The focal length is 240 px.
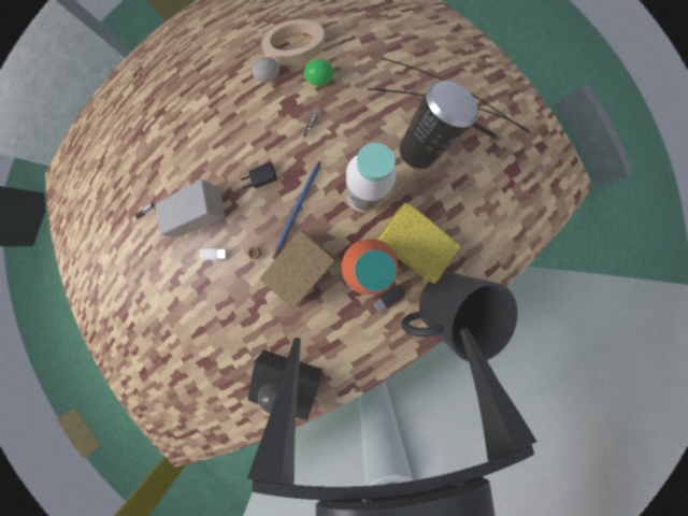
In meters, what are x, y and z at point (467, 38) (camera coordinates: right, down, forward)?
(0.240, -0.428, 0.292)

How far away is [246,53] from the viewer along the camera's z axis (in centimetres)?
29.9

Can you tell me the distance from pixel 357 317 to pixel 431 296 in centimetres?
10.0

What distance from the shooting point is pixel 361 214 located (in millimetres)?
308

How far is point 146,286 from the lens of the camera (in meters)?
0.32

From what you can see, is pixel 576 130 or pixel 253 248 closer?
pixel 253 248

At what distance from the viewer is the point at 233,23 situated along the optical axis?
29.5 cm

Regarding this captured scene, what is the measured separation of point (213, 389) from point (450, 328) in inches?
14.41

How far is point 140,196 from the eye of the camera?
1.016ft

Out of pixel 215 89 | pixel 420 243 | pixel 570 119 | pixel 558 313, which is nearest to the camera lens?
pixel 420 243

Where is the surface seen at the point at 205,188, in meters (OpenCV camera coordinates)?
(-0.175, -0.088, 0.266)

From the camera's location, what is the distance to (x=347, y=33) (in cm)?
29.6

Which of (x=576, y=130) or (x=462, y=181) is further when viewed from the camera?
(x=576, y=130)

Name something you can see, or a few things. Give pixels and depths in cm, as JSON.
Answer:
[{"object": "sponge", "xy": [419, 243], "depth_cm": 26.8}, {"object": "bottle", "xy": [370, 267], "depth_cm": 17.6}, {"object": "pen", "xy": [296, 210], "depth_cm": 30.1}, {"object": "box", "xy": [298, 268], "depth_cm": 26.4}, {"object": "ball", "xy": [268, 396], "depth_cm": 23.8}, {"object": "mug", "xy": [474, 314], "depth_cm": 29.4}]

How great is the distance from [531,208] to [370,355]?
0.34 meters

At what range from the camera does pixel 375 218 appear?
1.009 feet

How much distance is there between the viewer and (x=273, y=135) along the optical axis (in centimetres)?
30.5

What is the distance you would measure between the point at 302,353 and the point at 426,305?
0.578ft
